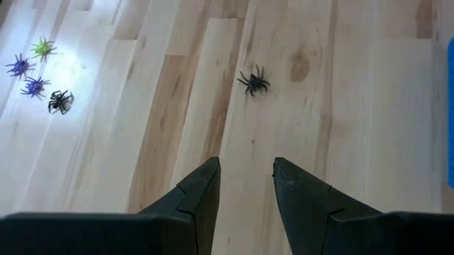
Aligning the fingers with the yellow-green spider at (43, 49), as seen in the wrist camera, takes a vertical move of 2 in up.
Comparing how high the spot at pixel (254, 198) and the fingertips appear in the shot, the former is lower.
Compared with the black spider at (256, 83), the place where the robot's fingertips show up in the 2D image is lower.
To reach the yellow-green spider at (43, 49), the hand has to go left.
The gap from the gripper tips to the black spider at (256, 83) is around 6 in.
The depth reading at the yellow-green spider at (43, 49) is 13 in.
